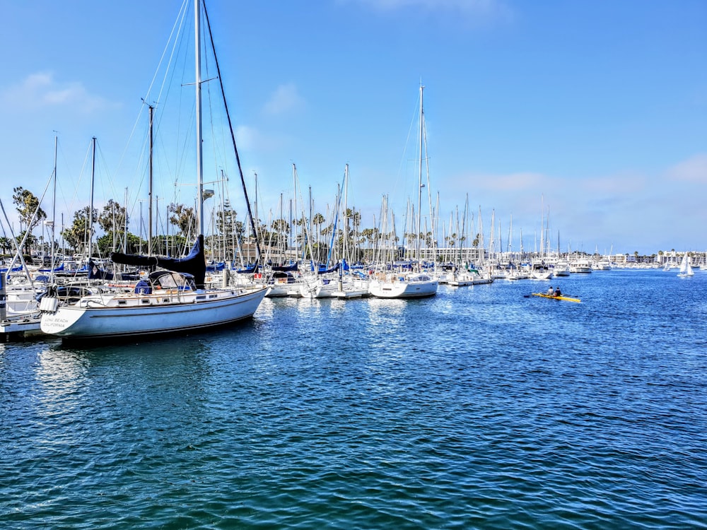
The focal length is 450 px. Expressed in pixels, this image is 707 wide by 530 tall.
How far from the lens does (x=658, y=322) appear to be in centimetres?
3744

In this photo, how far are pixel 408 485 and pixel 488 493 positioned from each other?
1.65m

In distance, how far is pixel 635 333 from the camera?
1240 inches

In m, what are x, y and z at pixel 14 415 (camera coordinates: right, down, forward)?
(-10.18, 4.53, 13.41)

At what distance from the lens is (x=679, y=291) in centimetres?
7581

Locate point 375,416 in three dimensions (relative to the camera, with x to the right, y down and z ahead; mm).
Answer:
(691, 4706, 13867)

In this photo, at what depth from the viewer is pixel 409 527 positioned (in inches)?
319

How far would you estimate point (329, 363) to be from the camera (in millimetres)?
21172

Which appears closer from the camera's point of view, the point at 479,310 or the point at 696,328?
the point at 696,328

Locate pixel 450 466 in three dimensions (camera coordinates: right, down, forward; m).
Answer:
(2.29, 4.75, 10.52)

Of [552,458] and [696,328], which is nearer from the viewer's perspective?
[552,458]

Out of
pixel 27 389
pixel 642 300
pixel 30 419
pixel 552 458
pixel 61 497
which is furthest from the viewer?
pixel 642 300

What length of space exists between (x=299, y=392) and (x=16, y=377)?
11398 mm

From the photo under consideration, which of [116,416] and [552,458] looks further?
[116,416]

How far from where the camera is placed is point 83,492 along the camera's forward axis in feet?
29.8

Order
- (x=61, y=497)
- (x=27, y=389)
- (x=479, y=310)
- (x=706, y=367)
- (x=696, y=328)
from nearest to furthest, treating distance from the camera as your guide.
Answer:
(x=61, y=497) < (x=27, y=389) < (x=706, y=367) < (x=696, y=328) < (x=479, y=310)

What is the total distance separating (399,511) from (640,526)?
14.6ft

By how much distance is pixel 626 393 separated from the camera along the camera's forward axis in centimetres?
1680

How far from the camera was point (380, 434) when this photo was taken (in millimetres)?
12367

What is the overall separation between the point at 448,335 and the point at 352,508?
22.1 meters

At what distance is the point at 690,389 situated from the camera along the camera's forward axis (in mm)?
17438

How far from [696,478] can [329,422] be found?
9.05 metres

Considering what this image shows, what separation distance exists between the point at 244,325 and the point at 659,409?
81.9ft
